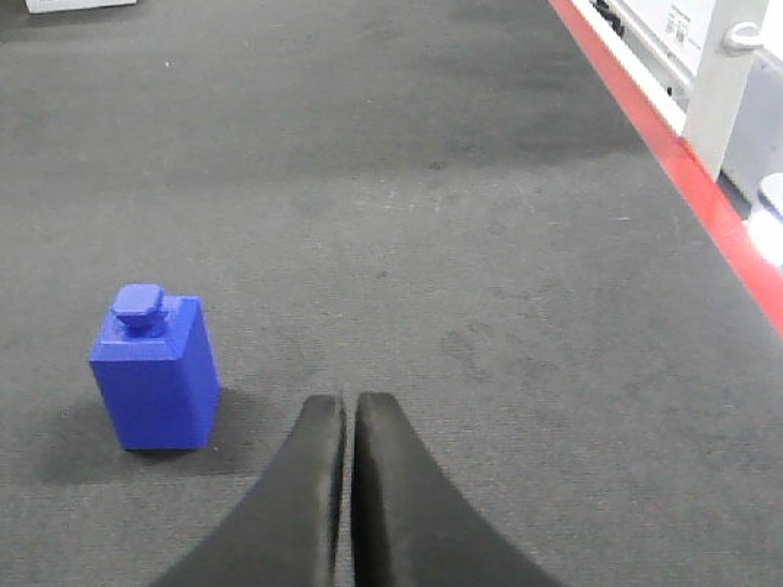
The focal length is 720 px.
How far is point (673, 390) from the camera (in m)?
0.396
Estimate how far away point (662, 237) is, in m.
0.507
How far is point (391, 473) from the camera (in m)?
0.092
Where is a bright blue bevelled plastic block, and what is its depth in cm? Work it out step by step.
Position in the image: (151, 354)
Edge pixels: (97, 381), (211, 355)
Size in pixels = √((211 − 97)² + (381 − 355)²) = 117 px
Real size ≈ 5.9 cm
Distance = focal length × real size ÷ size in pixels = 720 × 5.9 ÷ 117 = 36.3 cm
